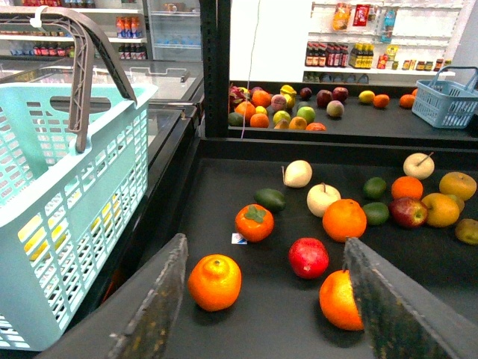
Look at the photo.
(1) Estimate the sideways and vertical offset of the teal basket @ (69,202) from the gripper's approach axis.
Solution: The gripper should go 6.9 inches to the left and 3.7 inches down.
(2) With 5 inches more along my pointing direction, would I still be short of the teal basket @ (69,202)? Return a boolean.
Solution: True
